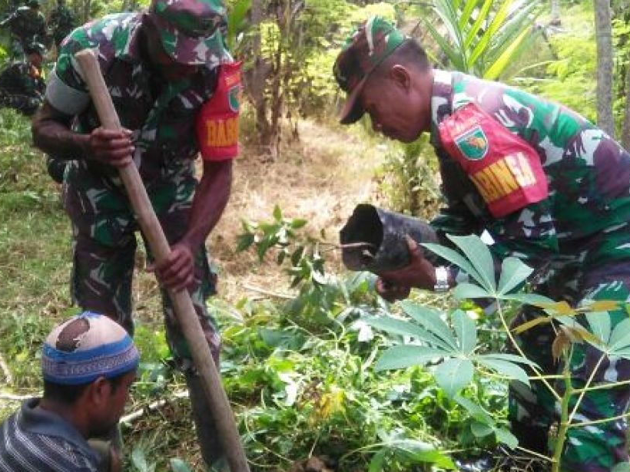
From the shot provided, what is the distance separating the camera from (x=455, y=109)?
2.07 metres

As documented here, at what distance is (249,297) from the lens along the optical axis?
4127 millimetres

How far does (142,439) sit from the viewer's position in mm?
2862

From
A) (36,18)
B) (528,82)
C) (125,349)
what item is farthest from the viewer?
(36,18)

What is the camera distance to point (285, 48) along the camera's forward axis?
626 centimetres

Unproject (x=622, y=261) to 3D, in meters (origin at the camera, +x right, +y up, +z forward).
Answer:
(0.91, -0.08, 2.20)

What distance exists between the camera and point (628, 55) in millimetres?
4293

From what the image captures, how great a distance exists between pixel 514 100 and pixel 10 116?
5.92m

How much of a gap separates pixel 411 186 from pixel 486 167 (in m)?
3.25

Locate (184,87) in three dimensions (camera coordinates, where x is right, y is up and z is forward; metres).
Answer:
(-0.42, 0.48, 2.36)

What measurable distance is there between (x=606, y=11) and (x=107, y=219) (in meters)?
2.19

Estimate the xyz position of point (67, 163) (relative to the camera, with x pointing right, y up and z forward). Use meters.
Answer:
(-0.87, 0.26, 2.59)

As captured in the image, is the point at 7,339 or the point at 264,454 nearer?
the point at 264,454

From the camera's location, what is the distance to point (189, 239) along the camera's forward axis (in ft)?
7.86

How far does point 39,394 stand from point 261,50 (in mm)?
3874

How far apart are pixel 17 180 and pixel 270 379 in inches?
140

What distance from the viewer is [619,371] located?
212 cm

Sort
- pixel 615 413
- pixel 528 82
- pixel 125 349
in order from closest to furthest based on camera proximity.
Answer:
pixel 125 349, pixel 615 413, pixel 528 82

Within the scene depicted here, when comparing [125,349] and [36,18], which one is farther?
[36,18]

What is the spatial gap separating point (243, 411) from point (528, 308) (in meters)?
1.15

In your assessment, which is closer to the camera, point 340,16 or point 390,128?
point 390,128

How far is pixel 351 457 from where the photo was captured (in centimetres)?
263

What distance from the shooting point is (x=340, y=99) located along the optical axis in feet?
23.3
